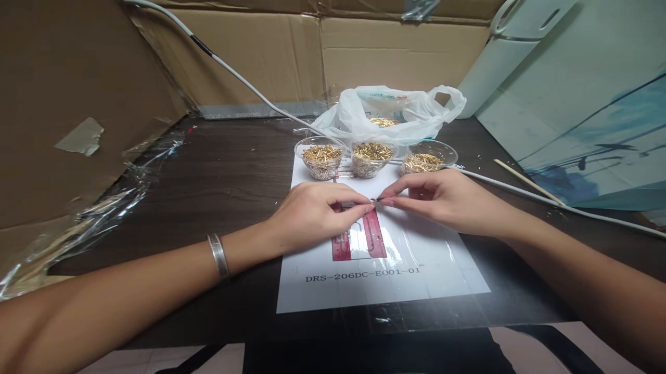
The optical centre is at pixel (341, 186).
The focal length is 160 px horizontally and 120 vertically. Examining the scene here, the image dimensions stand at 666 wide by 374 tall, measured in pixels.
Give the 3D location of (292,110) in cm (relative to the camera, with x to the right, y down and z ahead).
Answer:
(-10.3, -20.9, 34.1)

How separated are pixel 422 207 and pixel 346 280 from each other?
12.4cm

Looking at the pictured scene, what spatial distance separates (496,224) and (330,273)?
0.16 meters

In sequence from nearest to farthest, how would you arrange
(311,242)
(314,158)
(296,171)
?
(311,242)
(314,158)
(296,171)

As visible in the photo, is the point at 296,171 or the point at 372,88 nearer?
the point at 296,171

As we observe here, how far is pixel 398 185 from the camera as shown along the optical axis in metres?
0.18

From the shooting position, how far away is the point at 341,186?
18.2 centimetres

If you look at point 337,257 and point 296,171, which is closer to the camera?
point 337,257

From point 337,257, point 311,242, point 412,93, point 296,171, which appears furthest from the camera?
point 412,93

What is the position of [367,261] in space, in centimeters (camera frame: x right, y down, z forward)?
(2.8, 10.9, 17.8)

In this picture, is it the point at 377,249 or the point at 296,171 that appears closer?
the point at 377,249

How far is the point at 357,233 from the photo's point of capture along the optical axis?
0.647 feet

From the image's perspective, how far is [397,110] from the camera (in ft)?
1.18

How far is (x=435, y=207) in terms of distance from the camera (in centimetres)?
14.9

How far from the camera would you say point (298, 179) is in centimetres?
24.7

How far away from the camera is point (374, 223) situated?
20.6 centimetres

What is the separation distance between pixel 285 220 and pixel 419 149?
0.28 metres

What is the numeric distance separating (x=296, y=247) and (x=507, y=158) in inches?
15.90

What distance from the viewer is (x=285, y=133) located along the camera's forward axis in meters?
0.32

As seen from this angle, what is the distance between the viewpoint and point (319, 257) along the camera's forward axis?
178mm

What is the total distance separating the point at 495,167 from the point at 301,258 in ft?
1.18

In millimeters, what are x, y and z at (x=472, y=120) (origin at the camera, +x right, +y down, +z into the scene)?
(306, -206, 386)

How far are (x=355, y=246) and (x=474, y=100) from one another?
451mm
